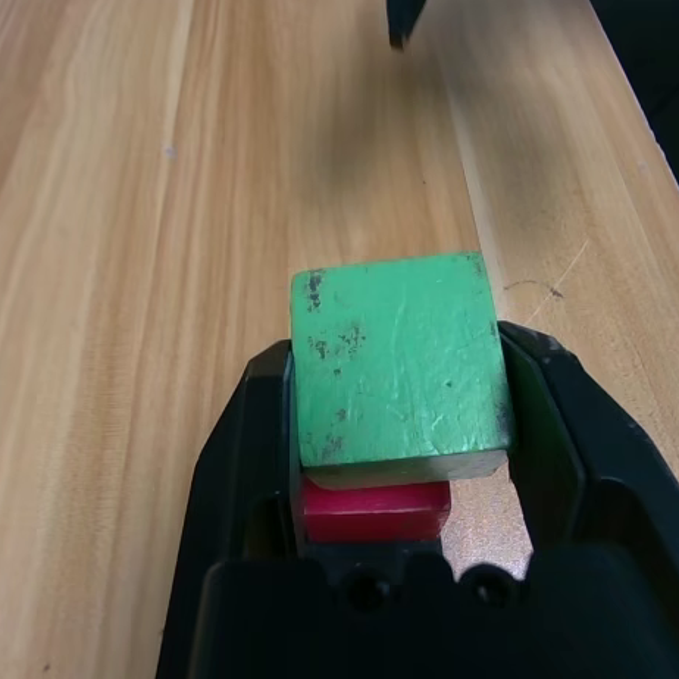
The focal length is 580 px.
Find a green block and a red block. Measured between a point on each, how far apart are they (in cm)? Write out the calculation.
Green block: at (401, 385), depth ~ 11.1 cm
Red block: at (393, 513), depth ~ 12.9 cm
Gap in the image plane ~ 3.0 cm
Depth gap = 12.9 - 11.1 = 1.8 cm
Straight-line distance = sqrt(gap in the image plane**2 + depth gap**2) = sqrt(3.0**2 + 1.8**2) = 3.5 cm
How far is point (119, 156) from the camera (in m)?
0.282
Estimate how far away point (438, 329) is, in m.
0.115
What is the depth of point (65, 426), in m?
0.211
